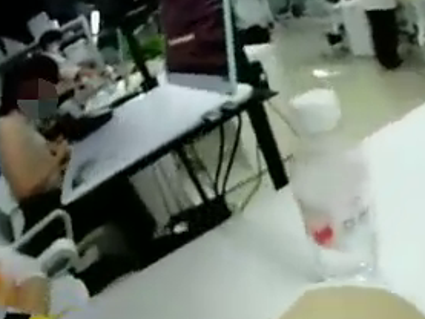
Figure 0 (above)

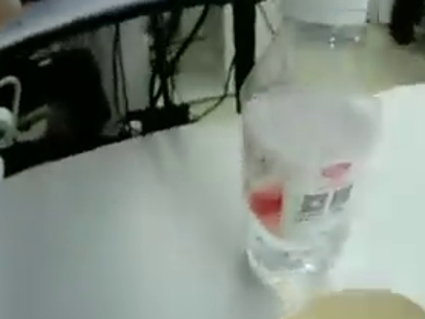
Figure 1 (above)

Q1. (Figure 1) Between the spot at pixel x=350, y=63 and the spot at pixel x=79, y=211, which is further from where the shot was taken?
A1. The spot at pixel x=79, y=211.

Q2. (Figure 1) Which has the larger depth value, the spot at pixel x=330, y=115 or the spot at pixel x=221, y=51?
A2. The spot at pixel x=221, y=51.

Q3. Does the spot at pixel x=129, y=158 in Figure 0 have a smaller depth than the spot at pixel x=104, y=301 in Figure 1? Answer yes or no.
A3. No.

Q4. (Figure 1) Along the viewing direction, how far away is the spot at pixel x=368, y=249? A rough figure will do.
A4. 21 centimetres.

